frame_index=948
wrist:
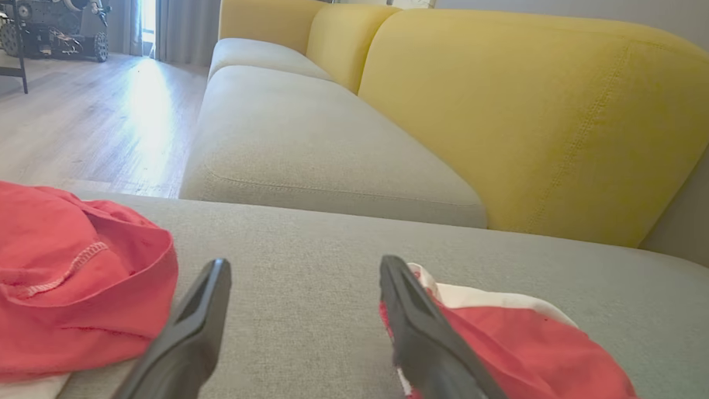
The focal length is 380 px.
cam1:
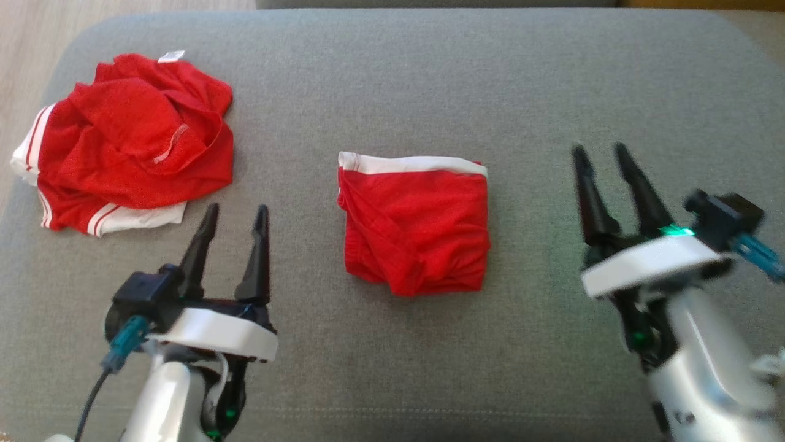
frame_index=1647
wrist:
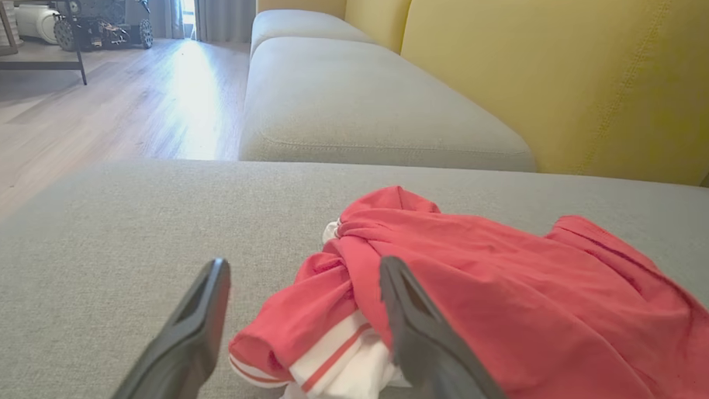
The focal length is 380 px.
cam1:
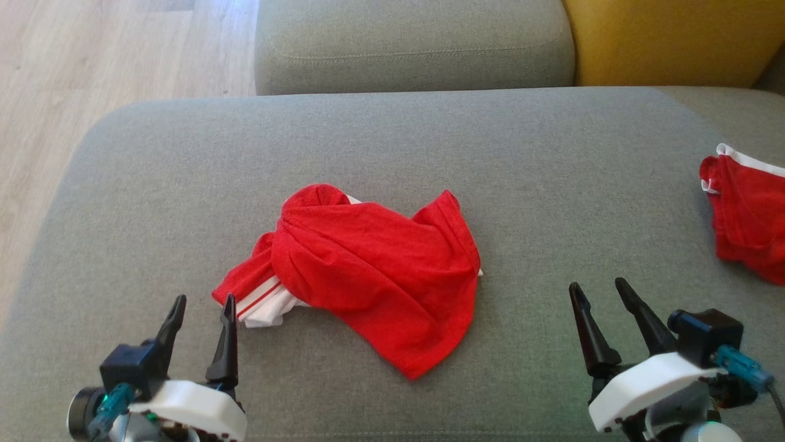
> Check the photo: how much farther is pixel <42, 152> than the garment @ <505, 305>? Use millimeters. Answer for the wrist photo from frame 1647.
1000 mm
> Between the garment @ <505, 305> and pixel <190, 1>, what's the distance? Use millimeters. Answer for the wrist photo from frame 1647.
3946 mm
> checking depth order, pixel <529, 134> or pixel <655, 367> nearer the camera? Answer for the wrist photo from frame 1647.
pixel <655, 367>
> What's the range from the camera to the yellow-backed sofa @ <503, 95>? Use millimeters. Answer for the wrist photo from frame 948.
838 mm
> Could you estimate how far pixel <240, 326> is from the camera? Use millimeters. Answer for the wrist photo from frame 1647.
241 mm
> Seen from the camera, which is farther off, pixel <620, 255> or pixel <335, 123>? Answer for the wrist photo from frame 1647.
pixel <335, 123>
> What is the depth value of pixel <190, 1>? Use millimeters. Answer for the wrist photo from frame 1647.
3351 mm
